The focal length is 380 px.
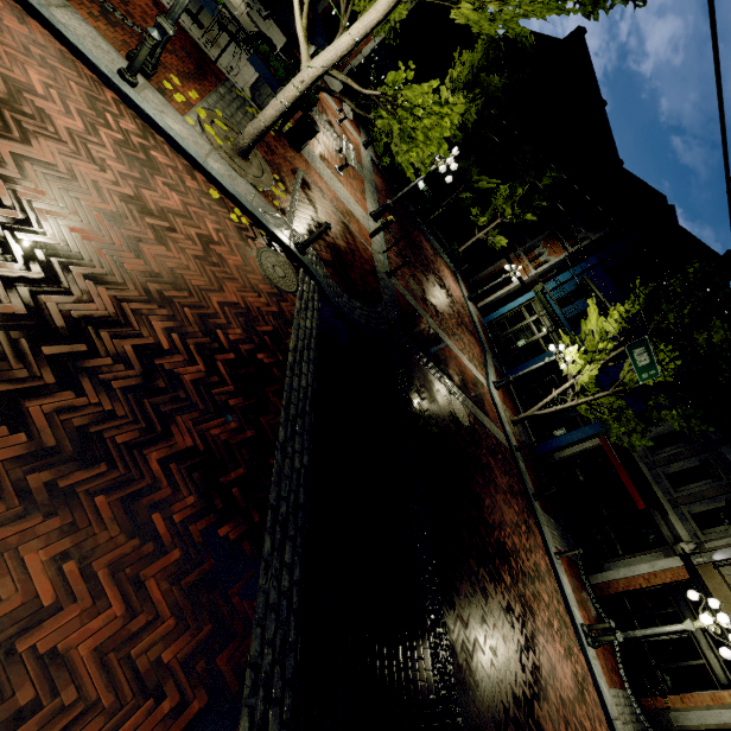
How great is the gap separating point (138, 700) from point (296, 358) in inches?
171

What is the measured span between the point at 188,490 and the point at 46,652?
4.74ft

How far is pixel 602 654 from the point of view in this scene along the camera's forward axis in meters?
11.4

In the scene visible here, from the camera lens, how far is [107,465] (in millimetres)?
3210

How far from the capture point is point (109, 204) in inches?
182

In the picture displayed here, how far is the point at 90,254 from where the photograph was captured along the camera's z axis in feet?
13.4

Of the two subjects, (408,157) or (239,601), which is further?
(408,157)

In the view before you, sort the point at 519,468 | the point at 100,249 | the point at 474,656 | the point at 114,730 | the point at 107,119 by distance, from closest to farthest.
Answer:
the point at 114,730, the point at 100,249, the point at 107,119, the point at 474,656, the point at 519,468

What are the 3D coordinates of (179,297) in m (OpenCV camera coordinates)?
(-2.36, -0.86, 4.81)

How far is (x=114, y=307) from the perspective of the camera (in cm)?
399

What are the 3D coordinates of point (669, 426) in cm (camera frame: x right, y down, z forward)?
(1291, 260, 1617)

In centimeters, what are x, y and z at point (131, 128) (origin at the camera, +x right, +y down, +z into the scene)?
(-348, -351, 565)

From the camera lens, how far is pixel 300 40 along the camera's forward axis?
6.43 m

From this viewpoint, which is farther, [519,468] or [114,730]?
[519,468]

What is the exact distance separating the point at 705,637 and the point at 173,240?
18.7 meters

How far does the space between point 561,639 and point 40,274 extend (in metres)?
12.9

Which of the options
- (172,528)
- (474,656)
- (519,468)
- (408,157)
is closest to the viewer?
(172,528)

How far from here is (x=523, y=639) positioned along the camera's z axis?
796 cm

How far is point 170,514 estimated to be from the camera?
343cm

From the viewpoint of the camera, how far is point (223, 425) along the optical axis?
4389 mm

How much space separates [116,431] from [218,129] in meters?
6.80

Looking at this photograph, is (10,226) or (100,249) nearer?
(10,226)

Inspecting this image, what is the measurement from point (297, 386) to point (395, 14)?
7.05 meters
